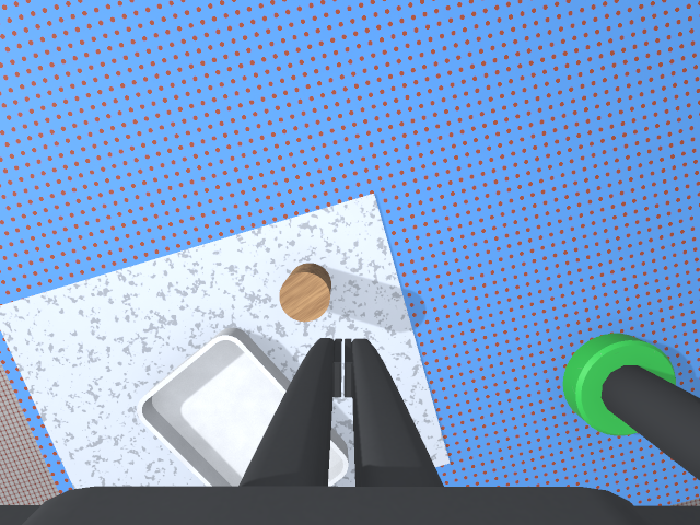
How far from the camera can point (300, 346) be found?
32.3 cm

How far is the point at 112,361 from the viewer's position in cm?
32.0

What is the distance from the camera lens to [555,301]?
12.82 inches

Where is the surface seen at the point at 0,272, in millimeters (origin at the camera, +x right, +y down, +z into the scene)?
(-296, 9, 308)

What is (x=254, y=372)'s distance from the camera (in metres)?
0.323

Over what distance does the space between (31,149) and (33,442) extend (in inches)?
59.99

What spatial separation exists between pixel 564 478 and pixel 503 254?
0.760ft

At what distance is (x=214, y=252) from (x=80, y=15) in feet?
0.677

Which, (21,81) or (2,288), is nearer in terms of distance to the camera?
(21,81)

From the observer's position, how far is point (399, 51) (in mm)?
291

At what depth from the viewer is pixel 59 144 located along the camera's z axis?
0.964ft

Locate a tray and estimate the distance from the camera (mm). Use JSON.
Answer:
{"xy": [222, 409], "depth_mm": 327}

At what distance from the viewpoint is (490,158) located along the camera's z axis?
305mm

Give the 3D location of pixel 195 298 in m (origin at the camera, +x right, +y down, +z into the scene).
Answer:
(-0.134, 0.031, 0.314)

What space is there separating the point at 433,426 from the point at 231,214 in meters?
0.264

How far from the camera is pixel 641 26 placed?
29.4cm

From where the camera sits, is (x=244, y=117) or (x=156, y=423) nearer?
(x=244, y=117)

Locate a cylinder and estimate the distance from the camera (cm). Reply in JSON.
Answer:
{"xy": [306, 292], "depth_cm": 26.9}

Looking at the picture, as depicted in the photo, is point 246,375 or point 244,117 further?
point 246,375
